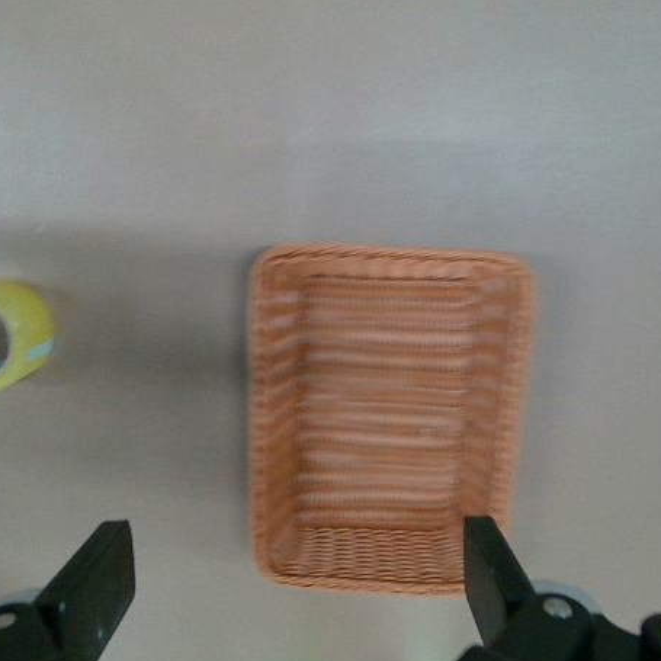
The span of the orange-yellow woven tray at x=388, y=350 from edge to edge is twenty-five centimetres.
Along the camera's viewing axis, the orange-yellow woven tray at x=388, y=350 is fifty-six centimetres out.
